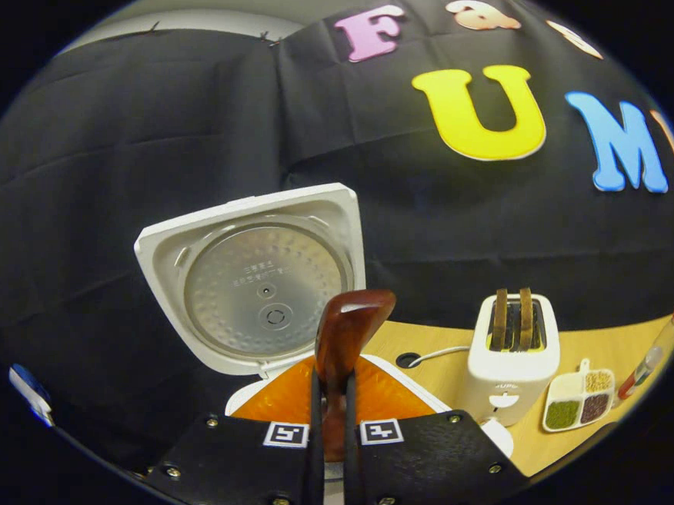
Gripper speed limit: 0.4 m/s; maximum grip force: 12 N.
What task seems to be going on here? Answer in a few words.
Using a brown utensil at an open cooker

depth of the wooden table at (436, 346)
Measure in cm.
about 50.6cm

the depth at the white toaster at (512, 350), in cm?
about 23.1cm

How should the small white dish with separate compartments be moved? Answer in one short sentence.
Keep it level so that its contents don't spill or mix.

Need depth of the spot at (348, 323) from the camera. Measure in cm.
about 9.2cm

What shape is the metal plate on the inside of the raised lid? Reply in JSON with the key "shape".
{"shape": "round"}

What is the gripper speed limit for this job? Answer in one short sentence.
The gripper speed limit is 0.4 m/s.

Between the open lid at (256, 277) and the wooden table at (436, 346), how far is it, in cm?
about 46.4cm

